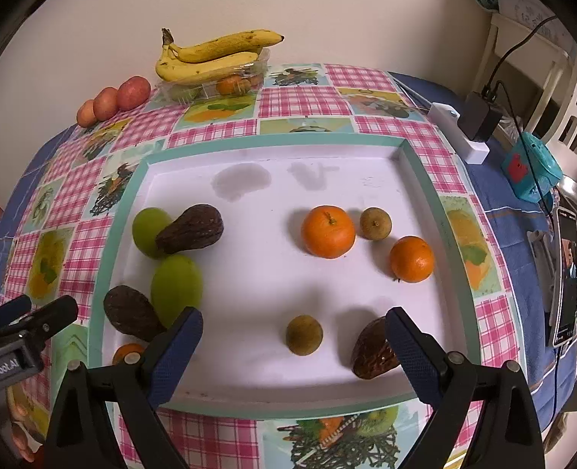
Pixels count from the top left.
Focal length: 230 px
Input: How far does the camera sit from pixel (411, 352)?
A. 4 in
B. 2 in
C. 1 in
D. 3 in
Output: D.
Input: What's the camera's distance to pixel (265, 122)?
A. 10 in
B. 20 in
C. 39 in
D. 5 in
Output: A.
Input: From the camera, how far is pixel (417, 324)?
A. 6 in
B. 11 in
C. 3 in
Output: A.
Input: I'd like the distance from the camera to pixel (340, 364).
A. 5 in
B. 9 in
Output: A.
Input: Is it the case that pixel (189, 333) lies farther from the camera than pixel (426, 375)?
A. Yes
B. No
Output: A.
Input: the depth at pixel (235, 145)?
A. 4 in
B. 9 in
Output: B.
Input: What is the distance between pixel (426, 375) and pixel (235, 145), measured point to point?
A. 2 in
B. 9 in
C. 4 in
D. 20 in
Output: B.
